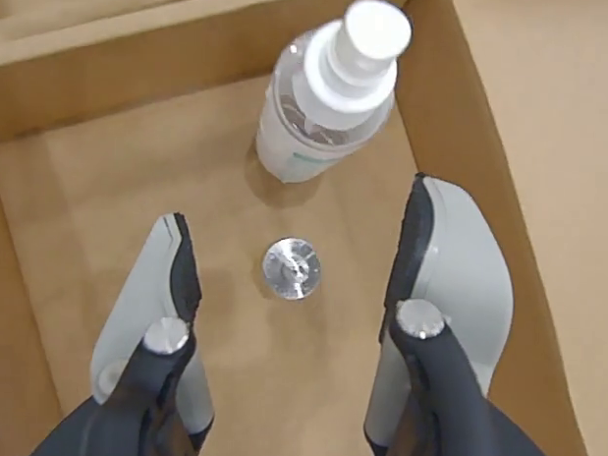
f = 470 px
Question: What width must the gripper clear to close on the small round silver metal disc?
A. 2.9 cm
B. 1.7 cm
Answer: A.

Question: How much distance separates the camera from the white cap?
A. 12.7 cm
B. 23.2 cm
Answer: A.

Question: How far away does the small round silver metal disc sit from the point where this was shot?
A. 7.3 cm
B. 4.2 cm
C. 12.9 cm
D. 22.5 cm
Answer: D.

